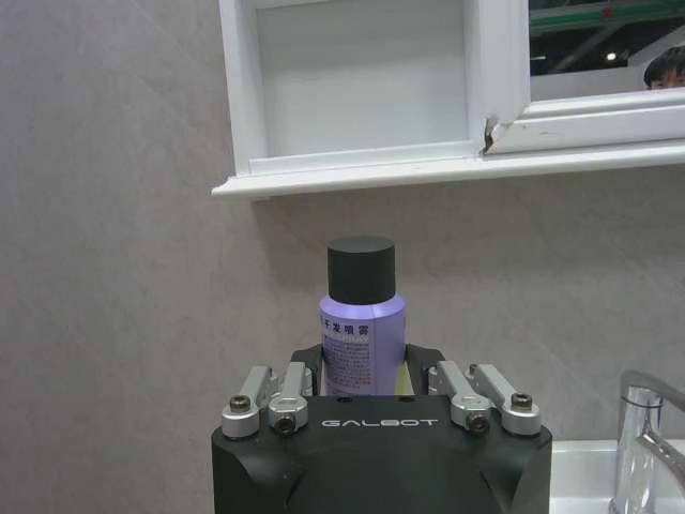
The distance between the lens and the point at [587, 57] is 48 cm.
